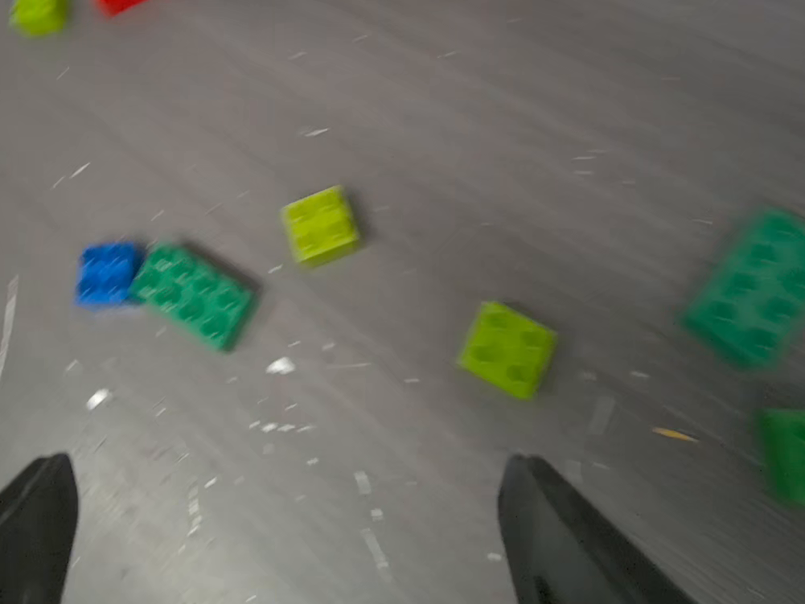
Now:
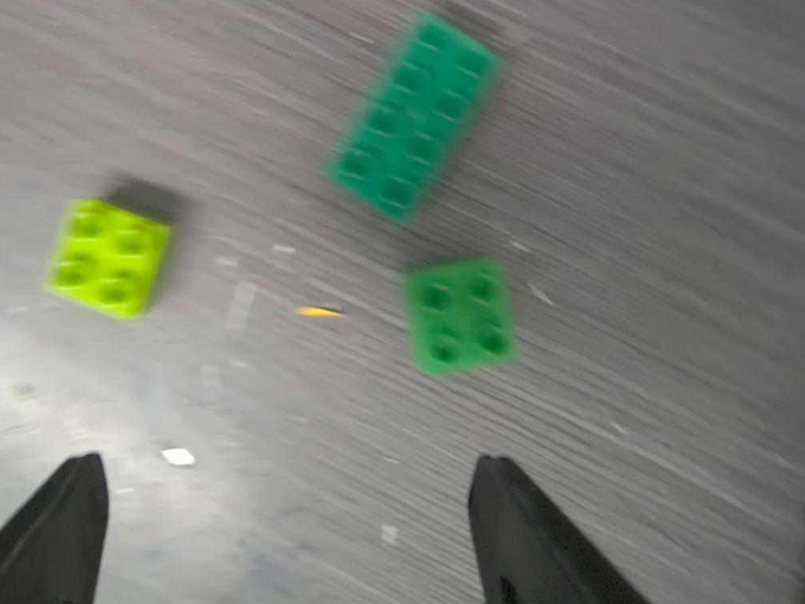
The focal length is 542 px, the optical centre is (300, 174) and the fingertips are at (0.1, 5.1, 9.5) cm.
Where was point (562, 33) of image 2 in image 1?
out of view
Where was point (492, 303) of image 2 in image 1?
out of view
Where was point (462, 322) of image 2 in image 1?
out of view
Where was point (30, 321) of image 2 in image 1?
[422, 392]
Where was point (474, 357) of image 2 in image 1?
out of view
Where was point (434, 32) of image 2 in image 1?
[784, 223]
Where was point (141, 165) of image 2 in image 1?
[518, 289]
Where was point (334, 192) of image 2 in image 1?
[682, 337]
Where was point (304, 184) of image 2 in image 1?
[656, 325]
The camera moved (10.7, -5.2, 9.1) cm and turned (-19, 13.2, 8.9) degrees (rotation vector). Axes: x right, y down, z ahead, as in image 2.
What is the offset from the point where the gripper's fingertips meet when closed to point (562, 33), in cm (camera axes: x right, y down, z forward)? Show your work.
Match in image 1: out of view, so can't triangulate
Depth by eye: about 20.6 cm
Right of the camera: about 10.0 cm
Down from the camera: about -5.0 cm
Offset = (right, down, depth) - fingertips = (10.0, -5.0, 20.6) - (0.1, 5.1, 9.5) = (9.9, -10.1, 11.1) cm
Between the fingers? no
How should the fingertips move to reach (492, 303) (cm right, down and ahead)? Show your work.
Match in image 1: out of view, so can't triangulate
Depth by eye: about 18.2 cm
Right of the camera: about 6.5 cm
Down from the camera: about 4.1 cm
Offset = (right, down, depth) - fingertips = (6.5, 4.1, 18.2) - (0.1, 5.1, 9.5) = (6.4, -1.0, 8.7) cm
Between the fingers? no
